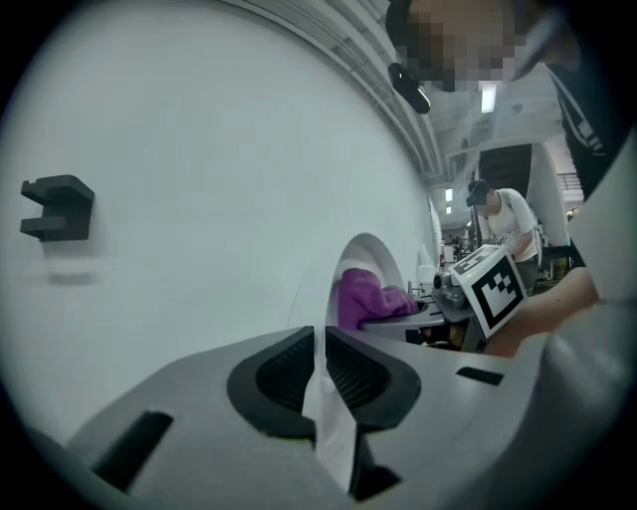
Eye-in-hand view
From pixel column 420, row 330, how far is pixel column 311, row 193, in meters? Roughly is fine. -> approximately 0.50 m
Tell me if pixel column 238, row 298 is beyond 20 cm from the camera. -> yes
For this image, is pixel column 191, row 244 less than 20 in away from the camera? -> yes
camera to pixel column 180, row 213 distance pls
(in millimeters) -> approximately 247 mm
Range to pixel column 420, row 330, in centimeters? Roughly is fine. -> approximately 14 cm
